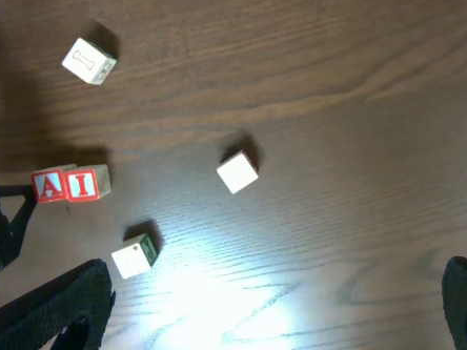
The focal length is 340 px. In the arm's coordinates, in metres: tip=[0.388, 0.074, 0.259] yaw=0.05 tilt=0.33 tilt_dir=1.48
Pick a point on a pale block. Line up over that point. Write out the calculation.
Pale block: pixel (135, 256)
Going straight down, the gripper lands at: (260, 167)
Offset right in the picture ≈ -0.126 m
Offset up in the picture ≈ -0.087 m
Picture right, in the arm's axes = (cos(yaw), sin(yaw)) = (cos(0.05), sin(0.05)) = (0.999, 0.050)
Picture up, in the arm's axes = (-sin(yaw), cos(yaw)) = (-0.050, 0.999)
Move = offset right × picture right + offset up × picture up = -0.126 × (0.999, 0.050) + (-0.087) × (-0.050, 0.999) = (-0.122, -0.093) m
Goal = tip + move = (0.388, 0.074) + (-0.122, -0.093) = (0.266, -0.019) m
Distance to move = √((-0.122)² + (-0.093)²) = 0.153 m
Lined up before the move (within 0.02 m)? 0.153 ≥ 0.02, so no
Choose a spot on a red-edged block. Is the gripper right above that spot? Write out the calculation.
Red-edged block: pixel (48, 182)
Going straight down, the gripper lands at: (260, 167)
Offset right in the picture ≈ -0.203 m
Offset up in the picture ≈ -0.010 m
Picture right, in the arm's axes = (cos(yaw), sin(yaw)) = (cos(0.05), sin(0.05)) = (0.999, 0.050)
Picture up, in the arm's axes = (-sin(yaw), cos(yaw)) = (-0.050, 0.999)
Move = offset right × picture right + offset up × picture up = -0.203 × (0.999, 0.050) + (-0.010) × (-0.050, 0.999) = (-0.202, -0.020) m
Goal = tip + move = (0.388, 0.074) + (-0.202, -0.020) = (0.186, 0.054) m
Distance to move = √((-0.202)² + (-0.020)²) = 0.203 m
Lined up (within 0.02 m)? 0.203 ≥ 0.02, so no
